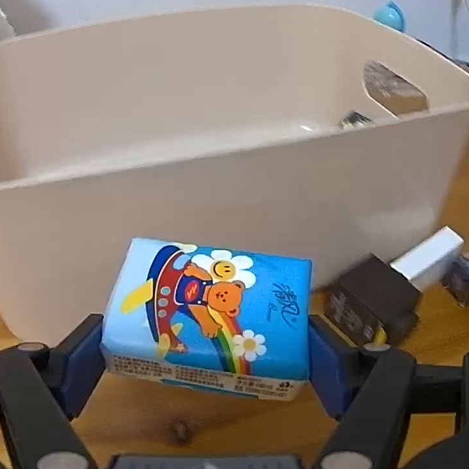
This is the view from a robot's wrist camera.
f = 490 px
need distance the beige plastic basket located at 195,125 to the blue cartoon tissue pack located at 195,316
(in millimeters) No need to be exact. Return JSON.
Answer:
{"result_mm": 276}
will need to grip the blue cartoon tissue pack, how wide is it
(in millimeters) No need to be exact. Return JSON.
Answer:
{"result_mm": 61}
Please tell me the depth of the blue cartoon tissue pack as seen from the camera. (in millimeters) No need to be exact. Return JSON.
Answer:
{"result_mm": 143}
Report the depth value at the beige plastic basket. (in millimeters) No need to be exact. Return JSON.
Answer:
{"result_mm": 399}
